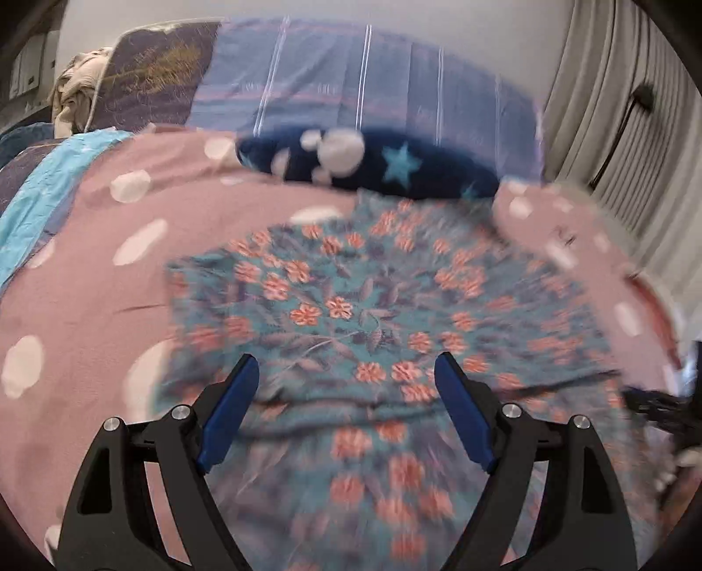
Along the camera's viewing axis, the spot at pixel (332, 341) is 15.9 centimetres out.
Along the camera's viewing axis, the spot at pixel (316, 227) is 23.7 centimetres out.
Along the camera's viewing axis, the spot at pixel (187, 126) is 60.9 centimetres out.
